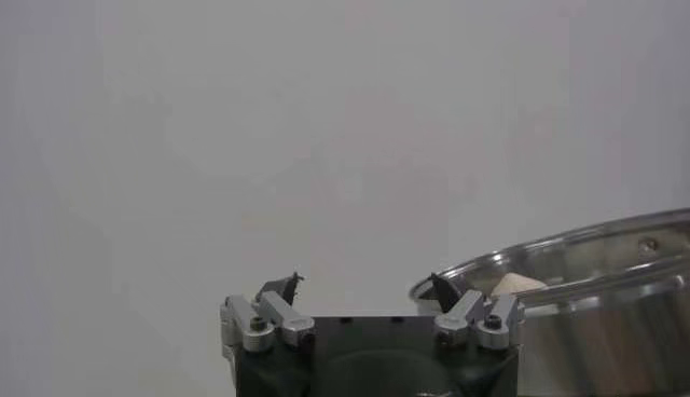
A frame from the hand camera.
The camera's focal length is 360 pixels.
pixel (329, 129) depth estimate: 575 mm
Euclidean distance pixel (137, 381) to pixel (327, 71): 562 mm
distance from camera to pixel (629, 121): 617 mm
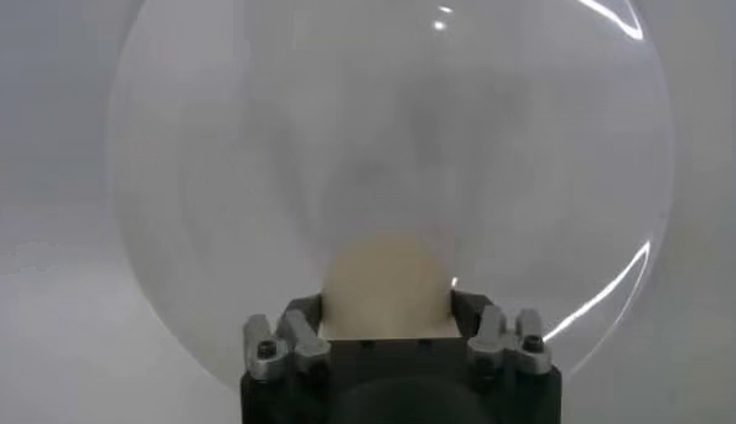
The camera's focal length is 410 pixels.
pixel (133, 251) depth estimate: 234 mm
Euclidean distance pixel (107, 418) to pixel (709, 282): 383 mm
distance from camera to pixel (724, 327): 246 mm
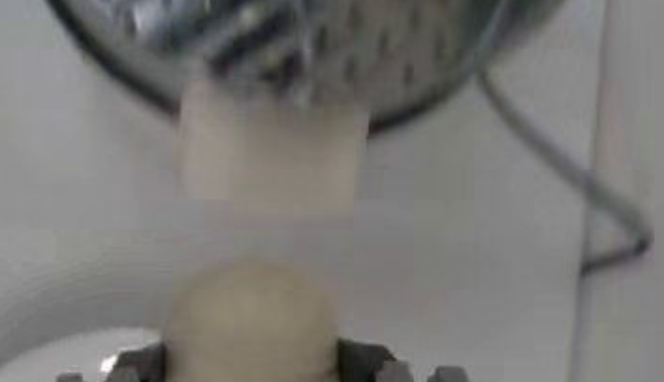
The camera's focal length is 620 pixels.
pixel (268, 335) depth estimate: 214 mm
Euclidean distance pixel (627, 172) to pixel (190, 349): 443 mm
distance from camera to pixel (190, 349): 217 mm
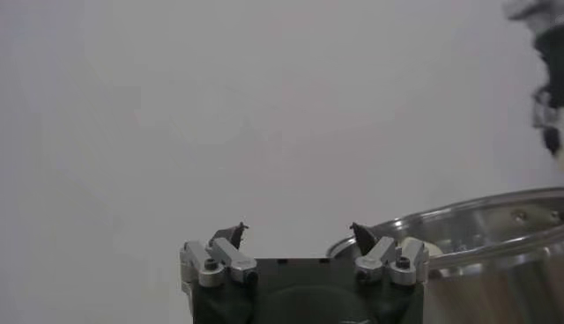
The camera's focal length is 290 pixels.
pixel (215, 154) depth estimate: 566 mm
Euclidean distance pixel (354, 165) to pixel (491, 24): 495 mm
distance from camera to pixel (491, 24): 693 mm
